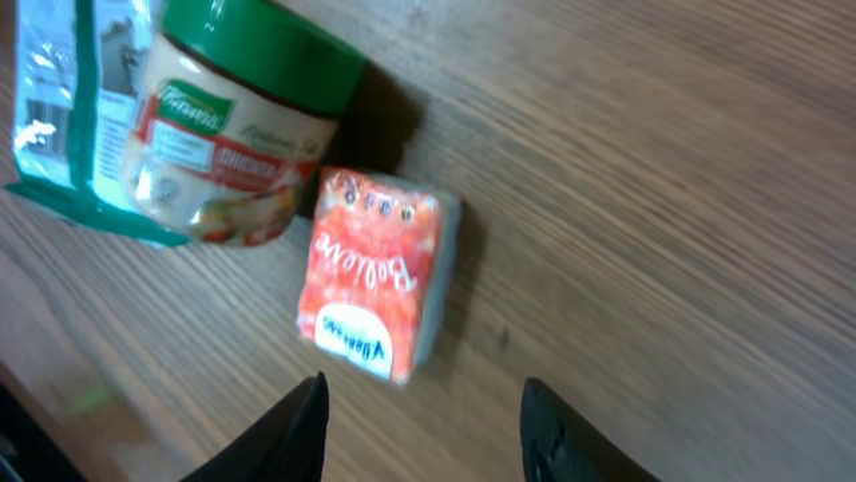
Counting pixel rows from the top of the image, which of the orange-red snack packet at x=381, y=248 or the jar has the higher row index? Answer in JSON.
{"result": "the orange-red snack packet"}

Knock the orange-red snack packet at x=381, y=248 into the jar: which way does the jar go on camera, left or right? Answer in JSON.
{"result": "left"}

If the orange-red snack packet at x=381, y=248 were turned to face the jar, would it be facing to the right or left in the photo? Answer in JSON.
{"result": "left"}

